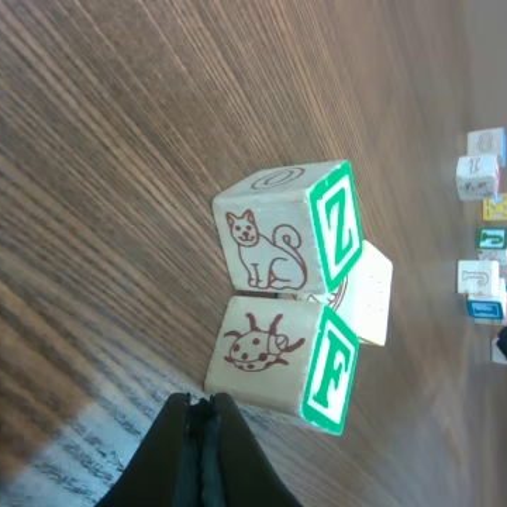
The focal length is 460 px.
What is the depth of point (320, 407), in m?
0.113
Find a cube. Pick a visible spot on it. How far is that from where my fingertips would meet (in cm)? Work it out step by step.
Where the fingertips would meet: at (200, 416), depth ≈ 9.5 cm
Cube: at (283, 359), depth ≈ 11.3 cm
Ahead = object depth - fingertip depth = 11.3 - 9.5 = 1.8 cm
Right of the fingertips ≈ 2.0 cm
Down from the fingertips ≈ -0.8 cm
Distance = √(ahead² + right² + down²) = √(1.8² + 2.0² + (-0.8)²) = 2.8 cm
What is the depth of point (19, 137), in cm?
8.6
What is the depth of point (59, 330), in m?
0.093
